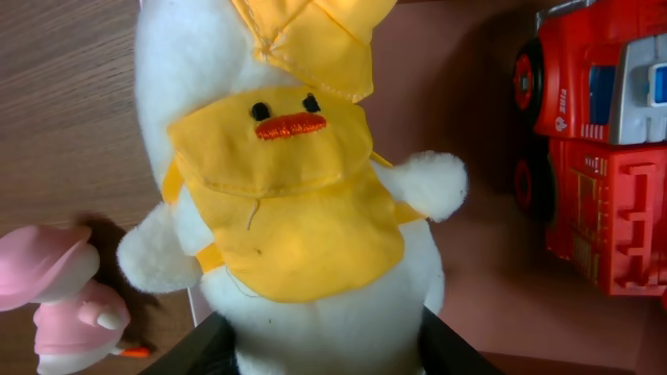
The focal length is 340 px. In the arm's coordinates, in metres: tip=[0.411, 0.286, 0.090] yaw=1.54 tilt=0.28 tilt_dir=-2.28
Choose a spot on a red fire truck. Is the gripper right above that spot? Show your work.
Red fire truck: pixel (591, 64)
Going straight down, the gripper lands at: (329, 310)
Offset right in the picture ≈ 0.067 m
Offset up in the picture ≈ 0.067 m
Picture right, in the arm's axes = (cos(yaw), sin(yaw)) = (cos(1.54), sin(1.54)) = (0.031, 1.000)
Picture up, in the arm's axes = (-sin(yaw), cos(yaw)) = (-1.000, 0.031)
Move = offset right · picture right + offset up · picture up = 0.067 · (0.031, 1.000) + 0.067 · (-1.000, 0.031) = (-0.065, 0.069) m
Goal = tip + move = (0.411, 0.286) + (-0.065, 0.069) = (0.346, 0.355) m
Distance to move = √((-0.065)² + 0.069²) = 0.095 m
Lined up (within 0.02 m)? 0.095 ≥ 0.02, so no
